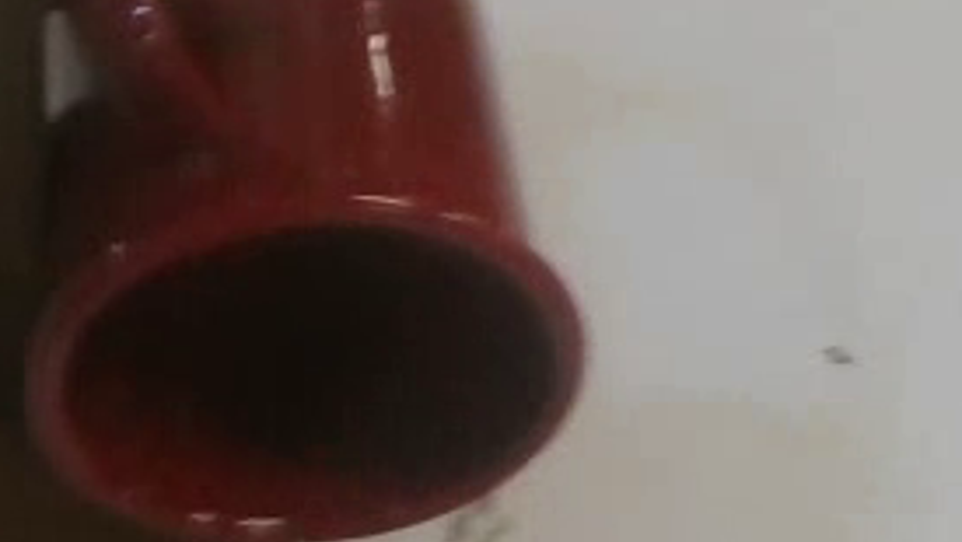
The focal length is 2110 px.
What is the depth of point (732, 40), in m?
0.538
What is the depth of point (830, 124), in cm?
53.1
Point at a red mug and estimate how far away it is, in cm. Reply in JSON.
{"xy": [306, 337], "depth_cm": 43.0}
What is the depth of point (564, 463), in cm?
46.7
